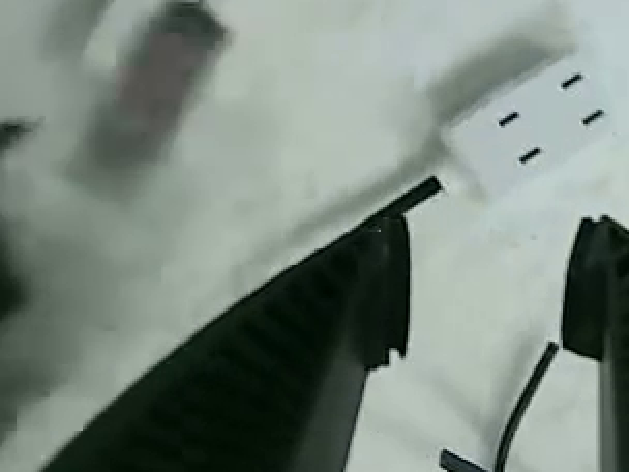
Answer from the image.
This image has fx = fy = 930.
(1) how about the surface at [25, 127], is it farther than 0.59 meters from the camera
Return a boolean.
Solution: false
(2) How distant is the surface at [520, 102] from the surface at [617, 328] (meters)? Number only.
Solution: 0.171
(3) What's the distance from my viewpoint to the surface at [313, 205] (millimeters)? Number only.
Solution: 278
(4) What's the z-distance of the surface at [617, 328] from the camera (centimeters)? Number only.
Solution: 10.8
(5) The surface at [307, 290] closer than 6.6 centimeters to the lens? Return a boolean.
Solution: false
